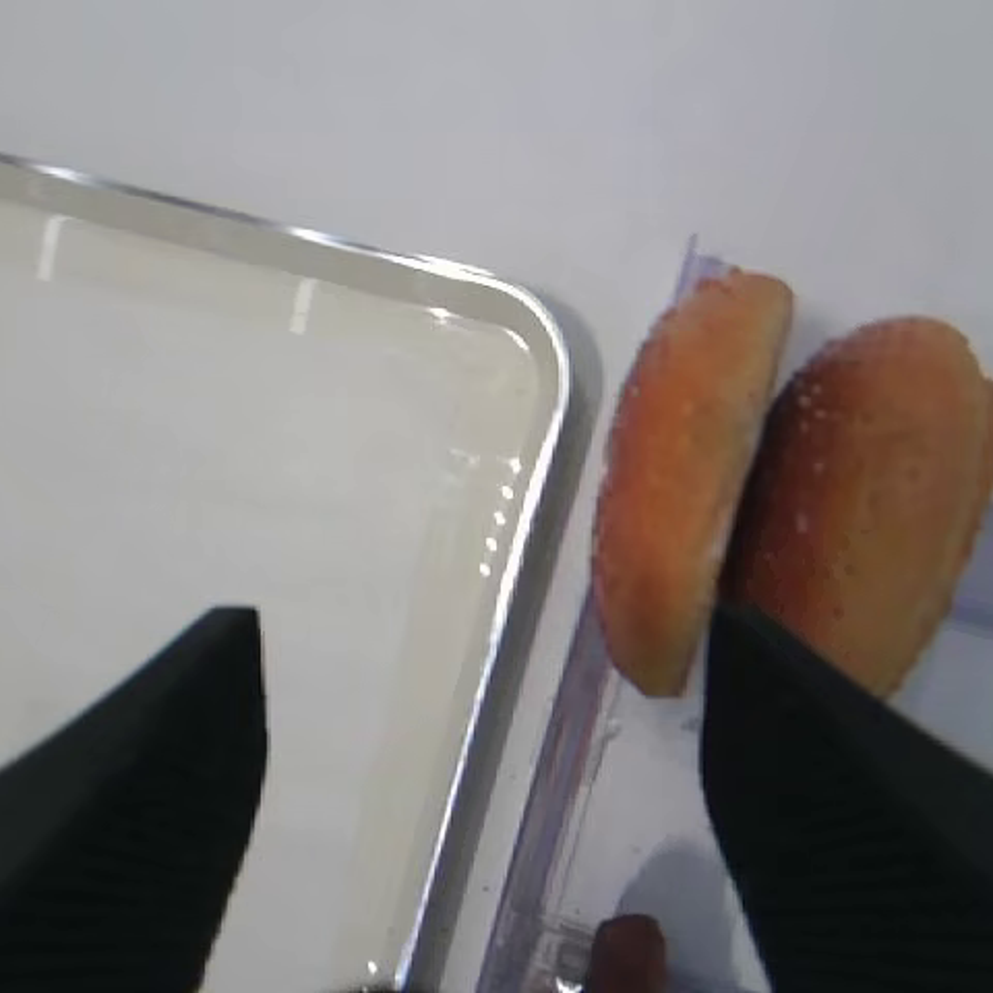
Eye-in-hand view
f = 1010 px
1. do i go right to grab the bun halves at [791, 507]? Reply YES or NO.
YES
2. do i go right to grab the tray at [532, 476]? Reply YES or NO.
YES
3. Suppose you drive the end effector forward by 4.4 cm. Would you still come up short of the bun halves at [791, 507]? Reply YES or NO.
YES
